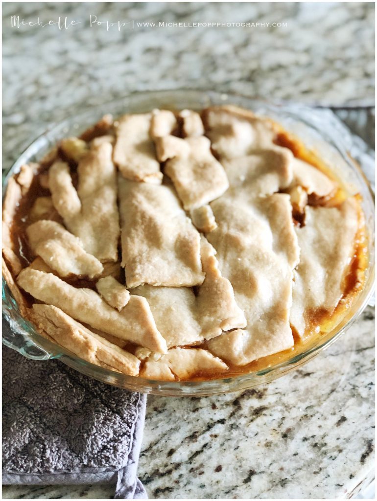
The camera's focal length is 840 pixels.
From the image, estimate how long the golden brown crust at x=95, y=308 really is.
[A] 0.874 m [B] 0.102 m [C] 0.428 m [D] 0.209 m
Answer:
[B]
Looking at the top pie crust at x=157, y=237, how wide is it?
[A] 0.027 m [B] 0.050 m
Answer:
[B]
What distance is the golden brown crust at x=95, y=308 from the camera at?
[A] 0.868 m [B] 0.532 m
Answer:
[B]
Find the real distance, not the image one, between the golden brown crust at x=95, y=308 and the top pie crust at x=157, y=237.
[A] 0.197 m [B] 0.064 m [C] 0.112 m [D] 0.036 m
Answer:
[B]
What's the camera depth reading for the top pie crust at x=157, y=237?
[A] 0.389 m [B] 0.555 m [C] 0.272 m
Answer:
[B]
